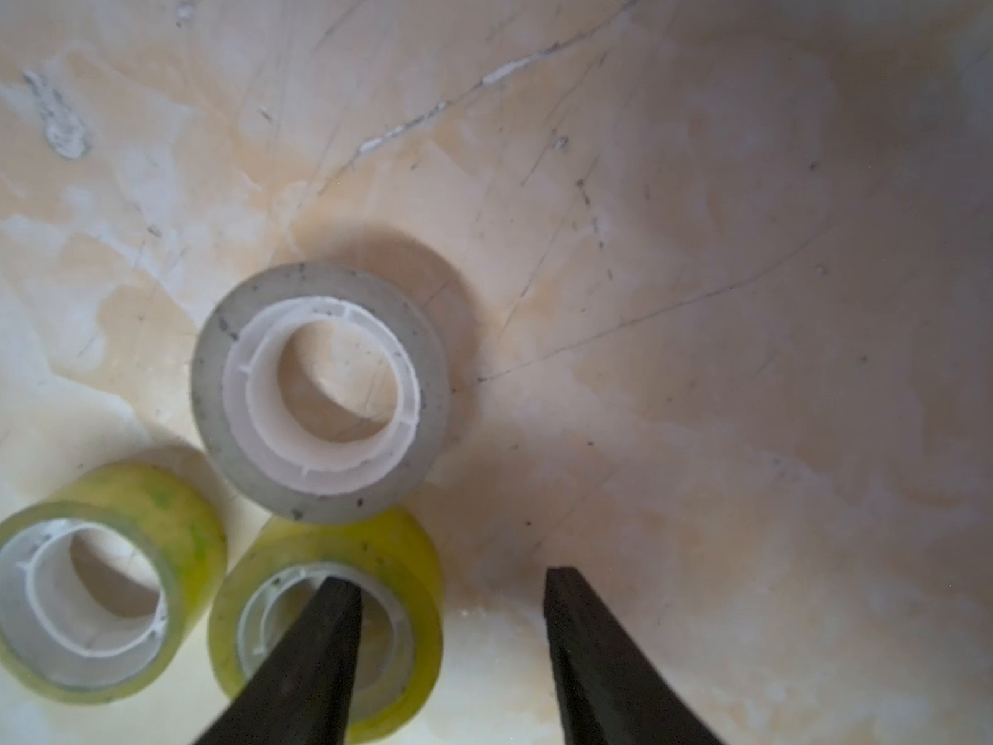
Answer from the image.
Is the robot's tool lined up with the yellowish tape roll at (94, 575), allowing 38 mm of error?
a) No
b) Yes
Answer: a) No
